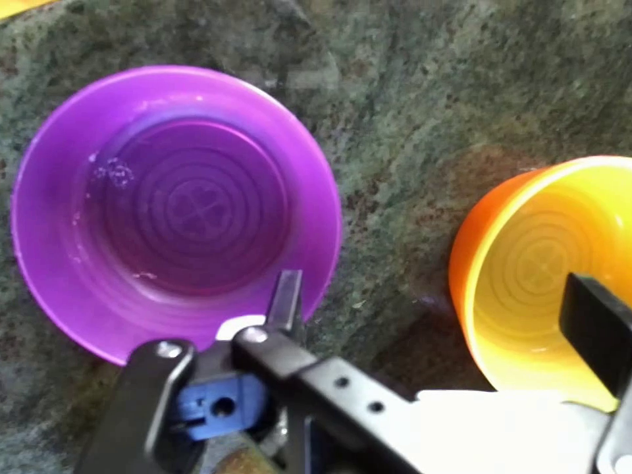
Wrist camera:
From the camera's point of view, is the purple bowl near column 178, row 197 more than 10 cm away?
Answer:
Yes.
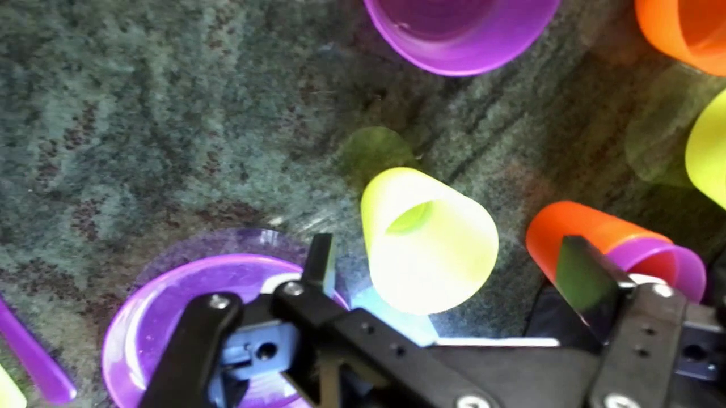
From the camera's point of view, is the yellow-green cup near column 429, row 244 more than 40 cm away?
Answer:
No.
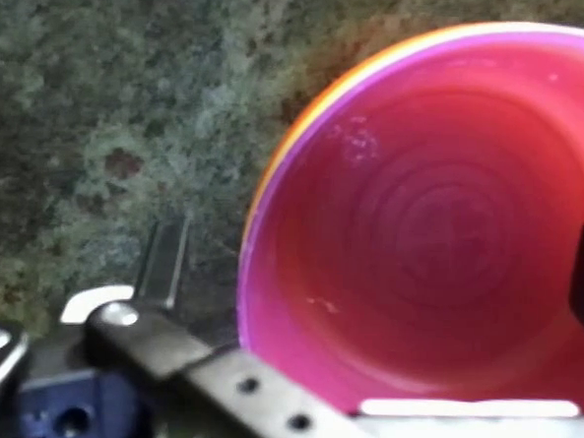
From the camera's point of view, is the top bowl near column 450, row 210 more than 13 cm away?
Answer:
Yes.
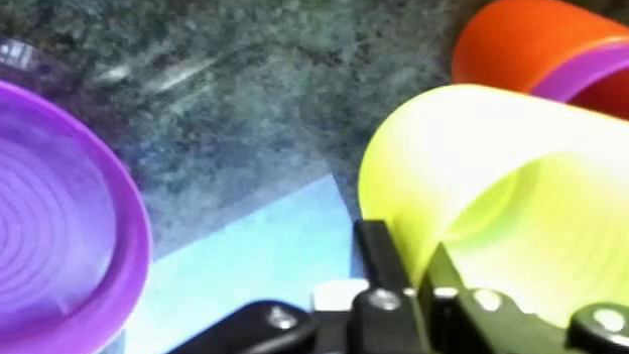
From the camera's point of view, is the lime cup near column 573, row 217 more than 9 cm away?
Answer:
Yes.
